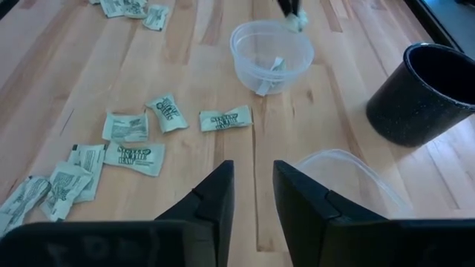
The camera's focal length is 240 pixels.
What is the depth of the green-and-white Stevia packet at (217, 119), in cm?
29.2
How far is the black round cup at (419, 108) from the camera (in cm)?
27.1
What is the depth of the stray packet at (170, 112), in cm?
28.4
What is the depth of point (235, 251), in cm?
21.4
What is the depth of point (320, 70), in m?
0.37
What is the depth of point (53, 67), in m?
0.30
